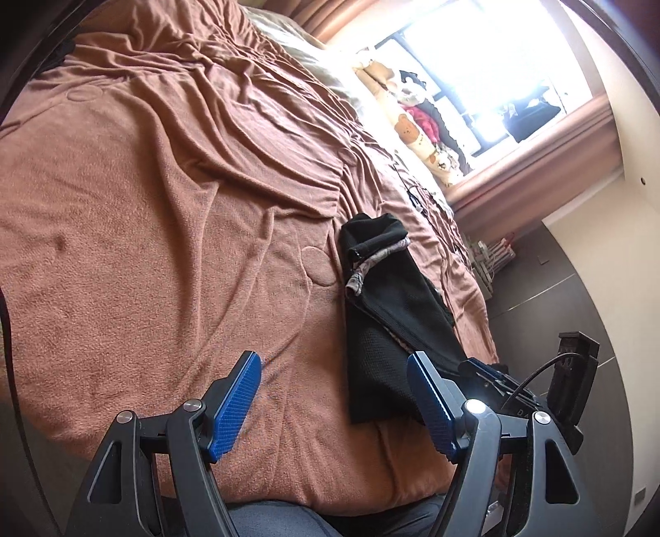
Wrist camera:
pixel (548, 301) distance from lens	51.5 in
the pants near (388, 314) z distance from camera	10.7 in
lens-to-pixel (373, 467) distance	7.7 in
